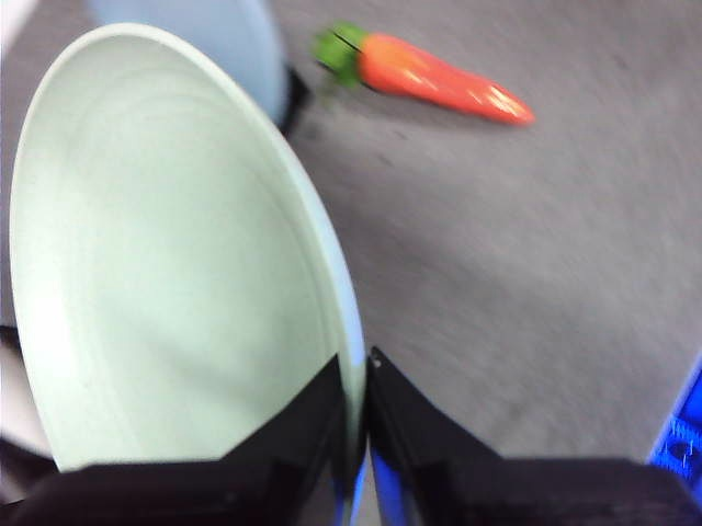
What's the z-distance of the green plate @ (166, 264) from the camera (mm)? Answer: Approximately 188 mm.
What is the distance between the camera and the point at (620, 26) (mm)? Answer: Approximately 365 mm.
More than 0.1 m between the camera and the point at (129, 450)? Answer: Yep.
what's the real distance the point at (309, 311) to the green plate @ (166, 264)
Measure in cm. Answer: Approximately 7 cm.
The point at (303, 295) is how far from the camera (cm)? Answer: Approximately 15 cm.
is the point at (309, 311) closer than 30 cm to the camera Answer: Yep.
